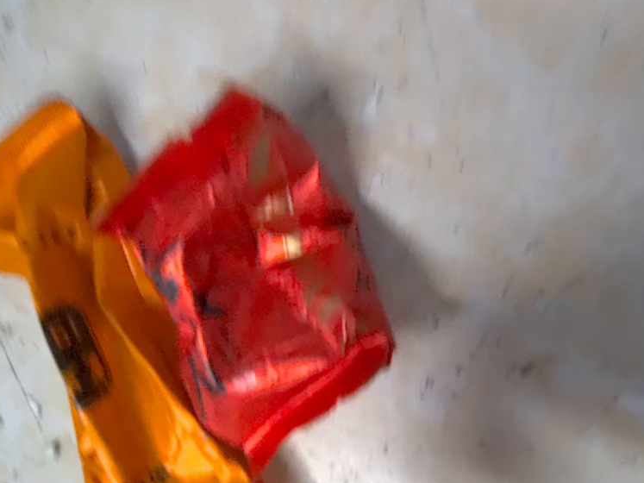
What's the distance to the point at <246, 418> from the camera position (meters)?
0.147 meters.
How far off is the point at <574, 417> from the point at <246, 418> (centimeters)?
8.4 centimeters.
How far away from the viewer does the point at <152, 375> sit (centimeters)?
16.1 centimeters.
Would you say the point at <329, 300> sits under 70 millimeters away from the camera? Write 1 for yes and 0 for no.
0
